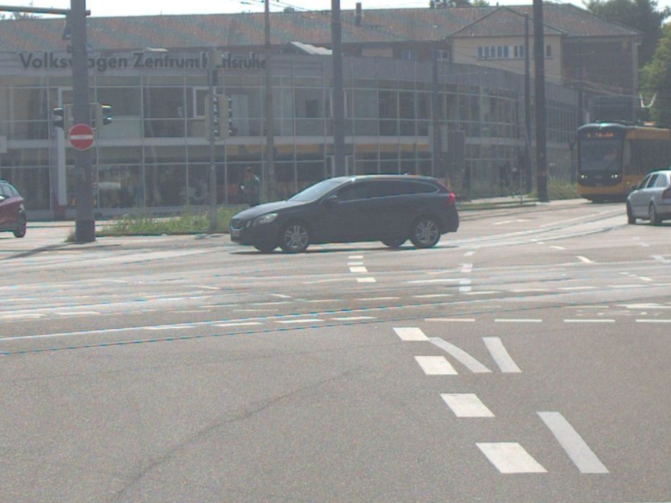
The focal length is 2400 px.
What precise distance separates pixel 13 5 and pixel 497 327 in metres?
34.6

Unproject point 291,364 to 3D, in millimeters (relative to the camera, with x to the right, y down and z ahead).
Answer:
(-358, 903, 19414)

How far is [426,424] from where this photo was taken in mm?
15330

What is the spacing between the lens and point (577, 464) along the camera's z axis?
13.4 m

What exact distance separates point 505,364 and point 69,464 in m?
6.80

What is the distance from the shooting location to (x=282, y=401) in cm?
1664

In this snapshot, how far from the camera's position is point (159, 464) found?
43.0ft

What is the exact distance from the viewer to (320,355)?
20.0 metres

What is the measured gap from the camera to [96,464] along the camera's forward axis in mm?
13185

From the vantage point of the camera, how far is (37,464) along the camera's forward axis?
1308 cm

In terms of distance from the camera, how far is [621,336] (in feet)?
72.3

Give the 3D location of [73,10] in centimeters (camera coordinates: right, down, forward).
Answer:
(-608, -556, 5543)

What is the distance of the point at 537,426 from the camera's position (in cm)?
1527

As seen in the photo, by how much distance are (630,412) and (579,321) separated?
7.67m

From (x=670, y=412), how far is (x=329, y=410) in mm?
2264

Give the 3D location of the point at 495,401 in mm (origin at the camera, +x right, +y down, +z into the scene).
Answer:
(1111, 1038, 16806)
